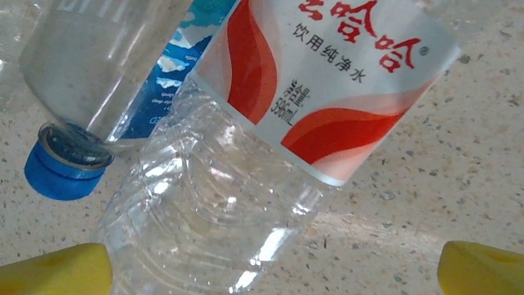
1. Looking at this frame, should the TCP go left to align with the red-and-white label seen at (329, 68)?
nope
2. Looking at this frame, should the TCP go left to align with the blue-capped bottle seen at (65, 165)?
yep
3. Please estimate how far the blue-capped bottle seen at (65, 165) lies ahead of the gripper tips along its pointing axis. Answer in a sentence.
The blue-capped bottle seen at (65, 165) lies ahead of the gripper tips, along the gripper axis, by 50 mm.
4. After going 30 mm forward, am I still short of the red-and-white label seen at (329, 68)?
nope
